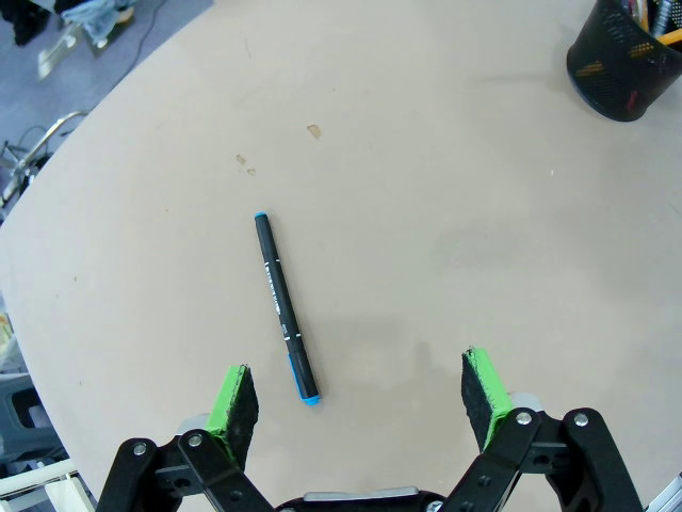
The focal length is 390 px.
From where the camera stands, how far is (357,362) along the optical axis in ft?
0.79

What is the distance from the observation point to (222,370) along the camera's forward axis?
256 mm

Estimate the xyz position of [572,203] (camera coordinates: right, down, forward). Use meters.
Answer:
(0.158, -0.040, 0.228)

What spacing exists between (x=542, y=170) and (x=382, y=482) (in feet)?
0.78

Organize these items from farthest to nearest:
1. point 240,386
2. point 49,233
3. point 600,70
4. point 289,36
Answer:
1. point 49,233
2. point 289,36
3. point 600,70
4. point 240,386

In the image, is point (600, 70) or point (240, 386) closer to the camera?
point (240, 386)

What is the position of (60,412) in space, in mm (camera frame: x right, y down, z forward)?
(-267, 143, 279)

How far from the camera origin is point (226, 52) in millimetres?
285

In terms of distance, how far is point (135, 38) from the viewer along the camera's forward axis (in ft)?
4.49

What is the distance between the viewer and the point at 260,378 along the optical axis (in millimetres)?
251

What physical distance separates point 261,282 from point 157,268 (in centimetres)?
8.8

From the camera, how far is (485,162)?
0.24 metres

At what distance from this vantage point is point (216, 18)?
0.29 meters

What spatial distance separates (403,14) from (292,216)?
0.612 feet

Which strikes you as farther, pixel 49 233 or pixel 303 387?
pixel 49 233

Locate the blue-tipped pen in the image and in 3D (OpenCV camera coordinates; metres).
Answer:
[285,307], at (-0.035, 0.029, 0.244)

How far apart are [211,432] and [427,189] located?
199 mm

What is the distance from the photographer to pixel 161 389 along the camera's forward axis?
0.861ft
